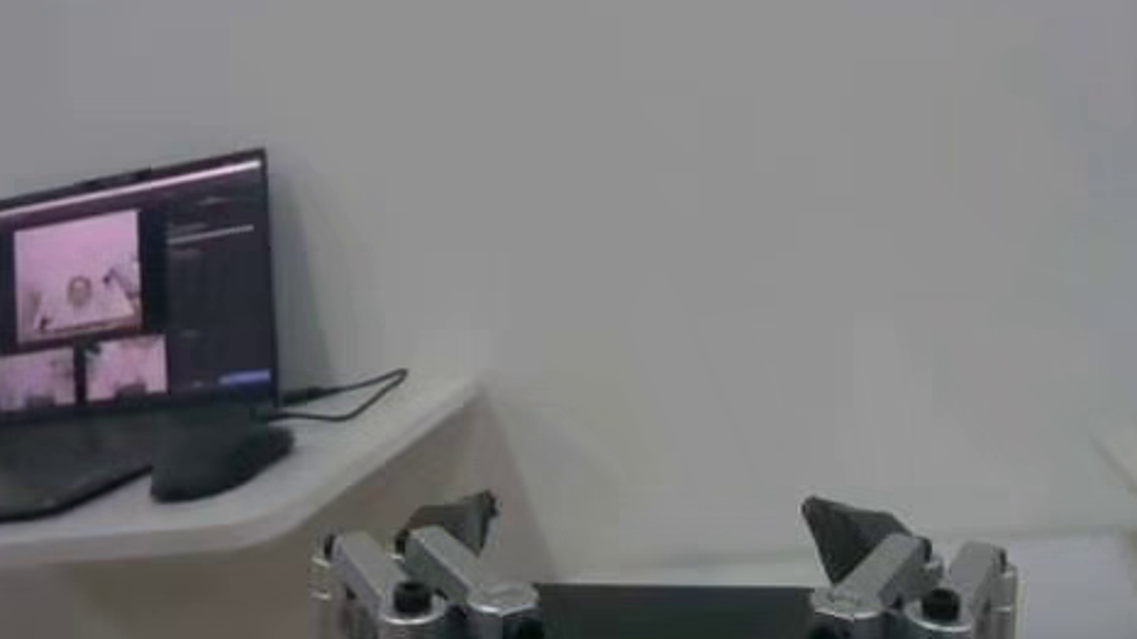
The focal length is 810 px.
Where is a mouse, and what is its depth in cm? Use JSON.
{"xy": [198, 474], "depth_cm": 51.6}
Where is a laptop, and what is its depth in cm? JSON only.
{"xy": [123, 262], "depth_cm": 80.9}
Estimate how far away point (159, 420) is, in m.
0.732
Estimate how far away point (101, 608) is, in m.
0.927
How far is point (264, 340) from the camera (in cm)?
77.0
